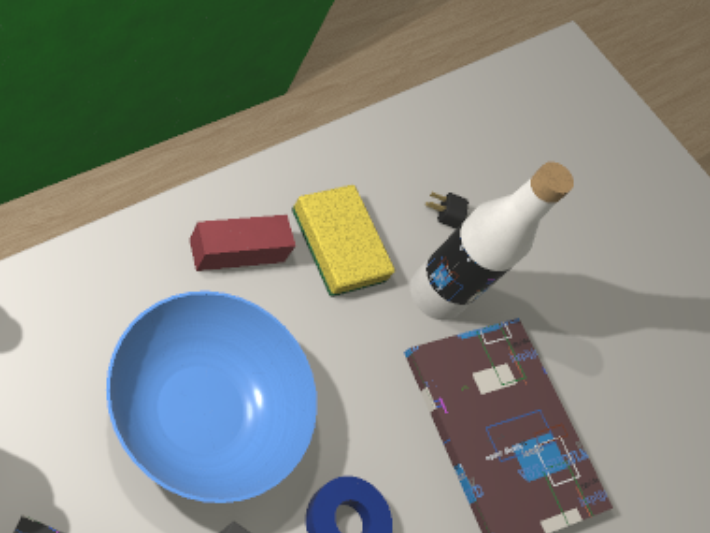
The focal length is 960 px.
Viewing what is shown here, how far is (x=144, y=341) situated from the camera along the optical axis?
832mm

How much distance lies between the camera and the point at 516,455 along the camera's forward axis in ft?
3.078

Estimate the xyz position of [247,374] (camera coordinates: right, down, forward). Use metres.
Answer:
(-0.098, 0.097, 0.877)

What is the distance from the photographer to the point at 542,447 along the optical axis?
3.124ft

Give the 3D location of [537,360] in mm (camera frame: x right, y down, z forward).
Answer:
(177, 90, 994)

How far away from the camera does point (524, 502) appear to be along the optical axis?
920mm

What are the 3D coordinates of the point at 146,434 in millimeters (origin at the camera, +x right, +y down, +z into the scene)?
(-177, 141, 817)

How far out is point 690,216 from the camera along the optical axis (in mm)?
1183

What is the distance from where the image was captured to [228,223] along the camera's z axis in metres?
0.905

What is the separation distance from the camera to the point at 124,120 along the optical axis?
61.31 inches

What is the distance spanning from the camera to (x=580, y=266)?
42.78 inches

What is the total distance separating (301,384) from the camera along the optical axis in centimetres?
85.6

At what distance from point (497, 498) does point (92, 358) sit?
0.384 m
